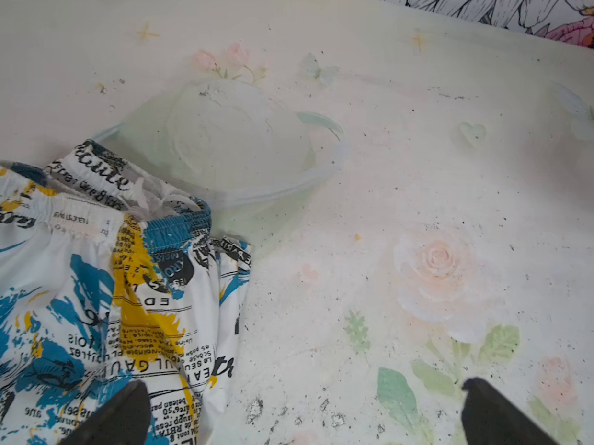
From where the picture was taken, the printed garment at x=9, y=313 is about 9.4 inches away.
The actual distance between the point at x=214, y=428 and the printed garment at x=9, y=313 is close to 6.6 inches.
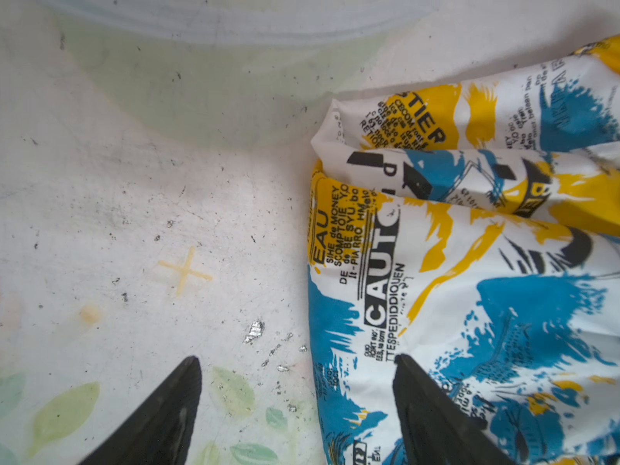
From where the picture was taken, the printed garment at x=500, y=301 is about 5.2 inches away.
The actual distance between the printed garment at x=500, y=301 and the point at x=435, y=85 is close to 4.8 inches.
